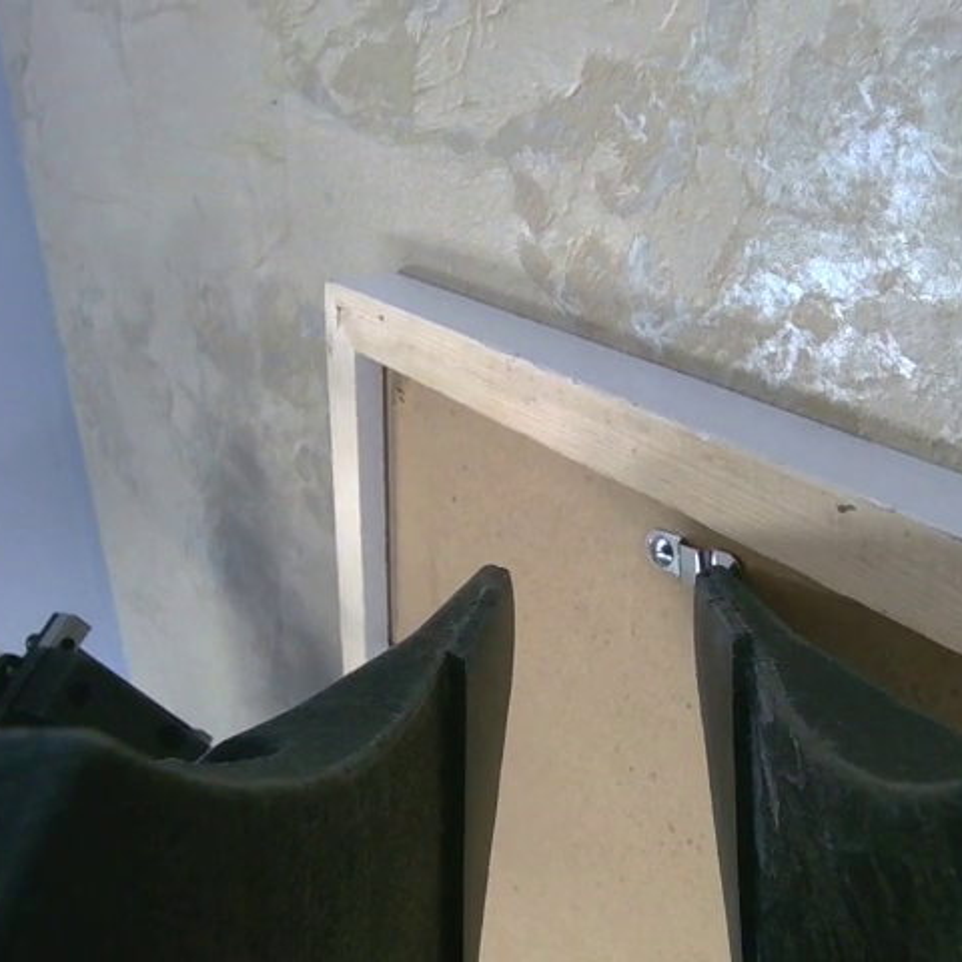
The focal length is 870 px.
From fingertips to the hardboard at pixel (590, 804), what's the distance?

2.9 in

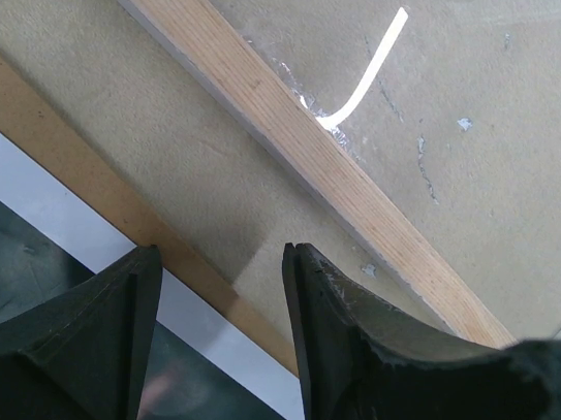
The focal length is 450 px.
From fingertips to the frame rail at pixel (258, 98), what's the distance?

2.1 in

